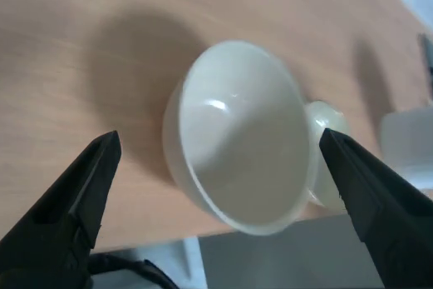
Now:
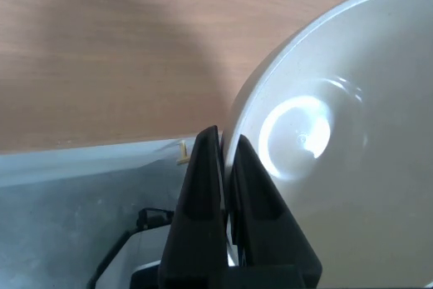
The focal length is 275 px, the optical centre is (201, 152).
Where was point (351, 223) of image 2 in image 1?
out of view
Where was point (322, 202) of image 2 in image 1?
out of view
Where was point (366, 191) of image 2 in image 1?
out of view
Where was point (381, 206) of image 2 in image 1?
out of view
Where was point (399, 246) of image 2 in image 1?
out of view
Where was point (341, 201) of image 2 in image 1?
out of view
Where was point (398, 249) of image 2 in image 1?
out of view
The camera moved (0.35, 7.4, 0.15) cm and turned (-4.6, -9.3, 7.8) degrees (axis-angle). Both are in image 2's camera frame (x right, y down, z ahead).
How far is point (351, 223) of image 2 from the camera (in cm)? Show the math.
Match in image 1: out of view, so can't triangulate
Estimated depth ≈ 17.1 cm
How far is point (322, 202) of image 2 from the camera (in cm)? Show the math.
Match in image 1: out of view, so can't triangulate
Estimated depth ≈ 17.8 cm
